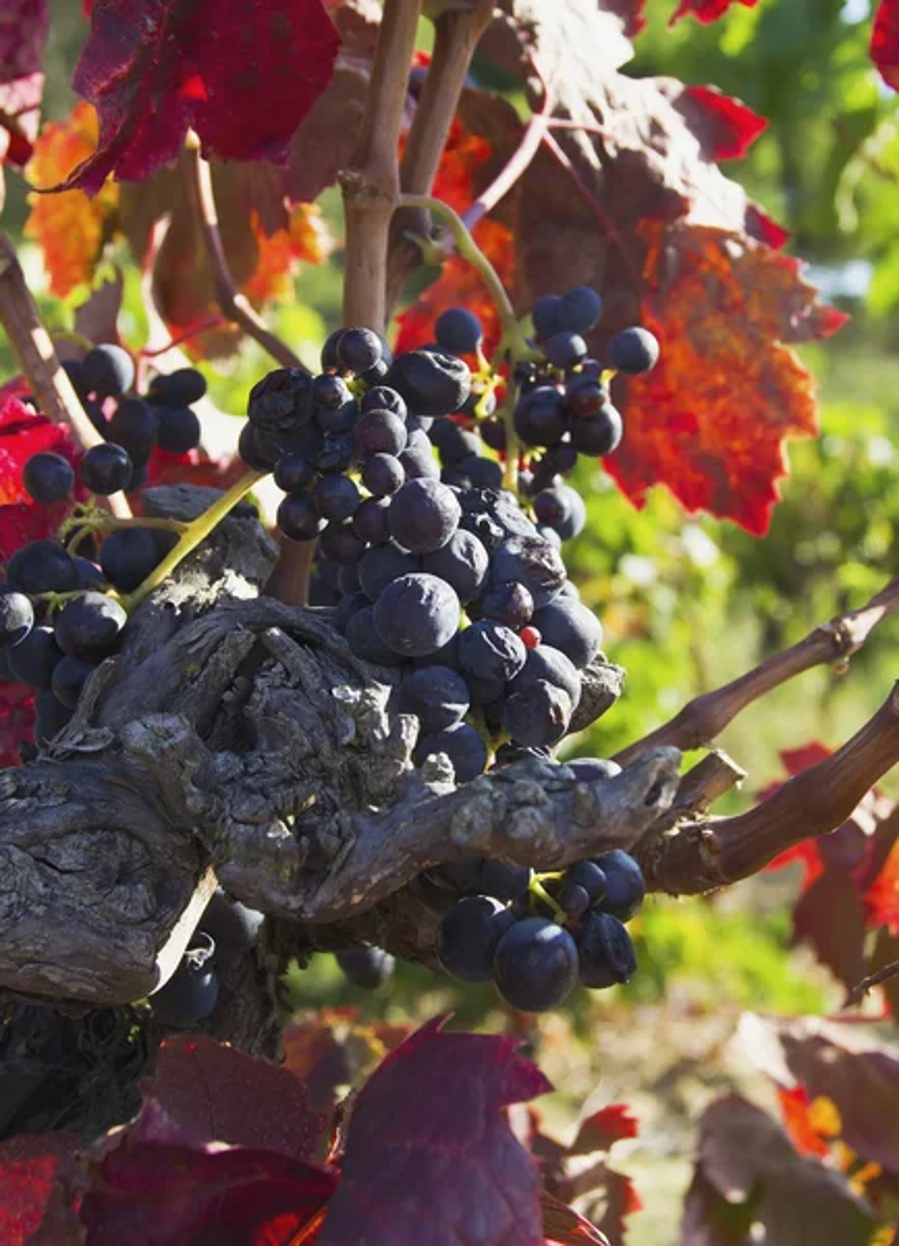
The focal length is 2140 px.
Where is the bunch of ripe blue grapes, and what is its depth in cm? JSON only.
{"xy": [466, 592], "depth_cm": 36.4}
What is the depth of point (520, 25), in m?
0.472
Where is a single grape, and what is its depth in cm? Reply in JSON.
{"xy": [536, 964], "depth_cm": 34.4}
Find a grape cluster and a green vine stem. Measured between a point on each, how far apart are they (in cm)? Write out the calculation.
Grape cluster: pixel (538, 925), depth ≈ 34.8 cm
Green vine stem: pixel (503, 310), depth ≈ 43.0 cm
Difference in the image plane ≈ 11.2 cm
Depth difference = 43.0 - 34.8 = 8.2 cm
Straight-line distance = √(difference in the image plane² + depth difference²) = √(11.2² + 8.2²) = 13.9 cm
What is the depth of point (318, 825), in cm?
34.4
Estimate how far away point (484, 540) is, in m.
0.375
